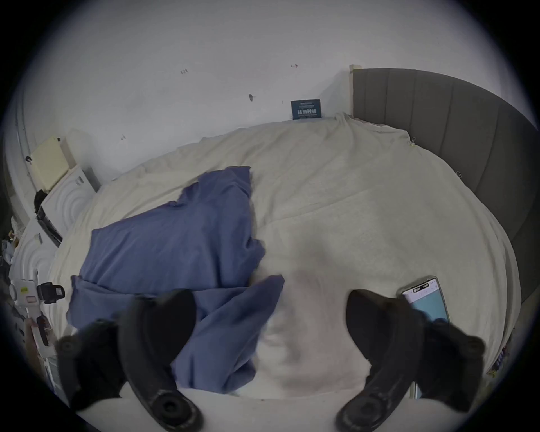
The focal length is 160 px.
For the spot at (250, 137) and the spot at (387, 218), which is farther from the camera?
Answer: spot at (250, 137)
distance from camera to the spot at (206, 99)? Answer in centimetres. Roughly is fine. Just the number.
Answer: 71
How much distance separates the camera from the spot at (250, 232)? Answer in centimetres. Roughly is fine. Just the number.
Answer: 23
